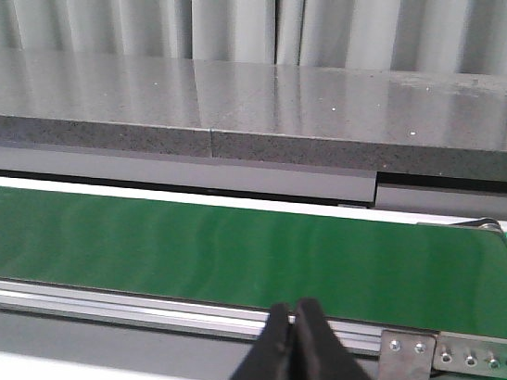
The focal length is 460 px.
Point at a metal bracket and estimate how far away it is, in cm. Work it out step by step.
Position in the image: (409, 361)
Edge pixels: (378, 368), (429, 376)
Apparent span = √((429 − 378)² + (376 − 368)²) = 52 px
True span ≈ 3.2 cm
Depth = focal length × true span ÷ apparent span = 460 × 3.2 ÷ 52 = 28.3 cm
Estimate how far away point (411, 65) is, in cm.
119.1
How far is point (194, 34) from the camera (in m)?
1.219
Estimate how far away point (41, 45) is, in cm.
132.3
